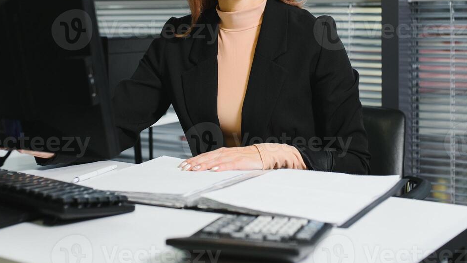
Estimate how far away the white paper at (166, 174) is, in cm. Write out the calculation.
Opposite edges: (80, 184), (253, 175)
True size parallel to the image plane ≈ 33.1 cm
Size in the image = √((253 − 80)² + (184 − 175)²) = 173 px
Focal length ≈ 630 px
Distance from the camera = focal length × true size ÷ size in the image = 630 × 33.1 ÷ 173 = 120.5 cm
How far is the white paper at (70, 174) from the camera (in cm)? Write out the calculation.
Opposite edges: (31, 174), (130, 164)
True size parallel to the image plane ≈ 21.7 cm
Size in the image = √((130 − 31)² + (174 − 164)²) = 100 px
Distance from the camera = focal length × true size ÷ size in the image = 630 × 21.7 ÷ 100 = 136.7 cm
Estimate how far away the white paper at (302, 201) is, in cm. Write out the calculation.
Opposite edges: (207, 193), (379, 203)
True size parallel to the image plane ≈ 28.9 cm
Size in the image = √((379 − 207)² + (203 − 193)²) = 172 px
Distance from the camera = focal length × true size ÷ size in the image = 630 × 28.9 ÷ 172 = 105.9 cm
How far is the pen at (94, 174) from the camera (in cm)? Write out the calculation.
Opposite edges: (71, 181), (117, 166)
True size parallel to the image plane ≈ 10.2 cm
Size in the image = √((117 − 71)² + (181 − 166)²) = 48 px
Distance from the camera = focal length × true size ÷ size in the image = 630 × 10.2 ÷ 48 = 133.9 cm
